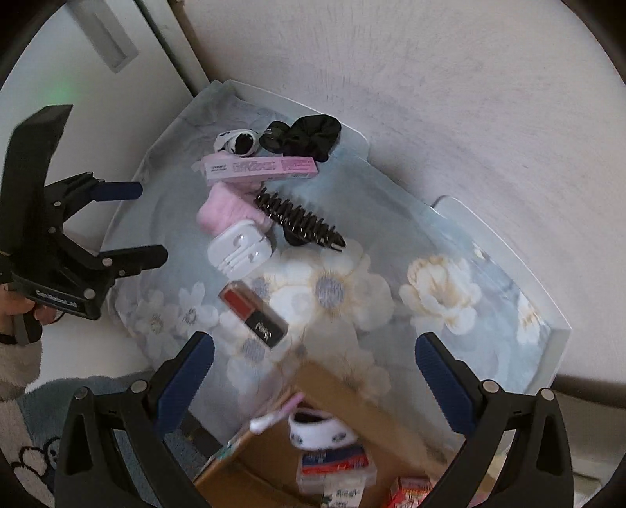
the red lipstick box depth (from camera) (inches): 9.4
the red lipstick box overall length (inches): 3.2
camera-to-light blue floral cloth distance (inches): 9.5
